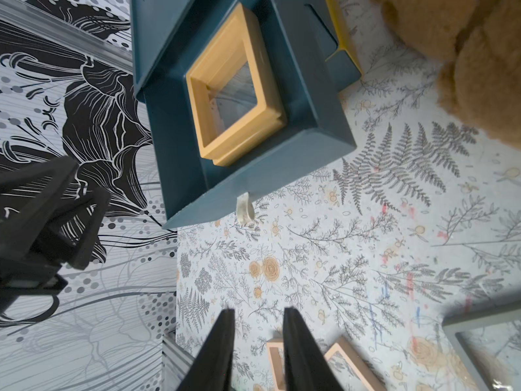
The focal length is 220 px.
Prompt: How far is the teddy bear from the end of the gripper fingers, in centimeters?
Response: approximately 22.1 cm

